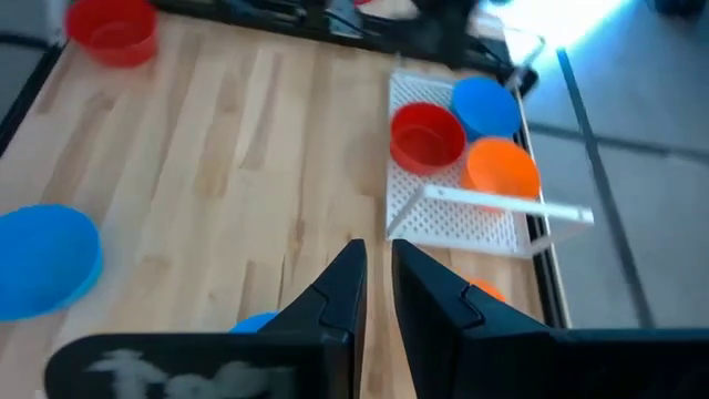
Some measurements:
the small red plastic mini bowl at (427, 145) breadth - 11.1 centimetres
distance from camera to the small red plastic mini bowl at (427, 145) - 58.0 centimetres
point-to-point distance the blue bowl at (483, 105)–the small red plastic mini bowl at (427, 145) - 12.2 centimetres
